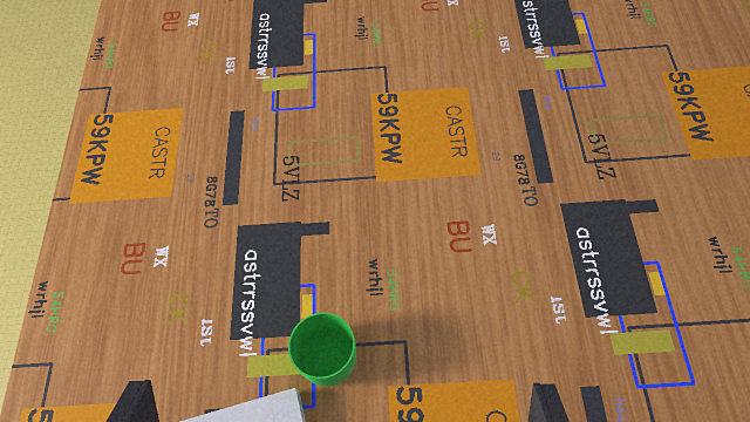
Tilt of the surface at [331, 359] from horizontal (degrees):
0°
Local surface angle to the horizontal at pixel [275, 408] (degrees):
0°
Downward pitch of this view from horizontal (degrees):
62°
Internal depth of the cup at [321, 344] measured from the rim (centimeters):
3 centimeters
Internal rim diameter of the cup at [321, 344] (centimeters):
5 centimeters
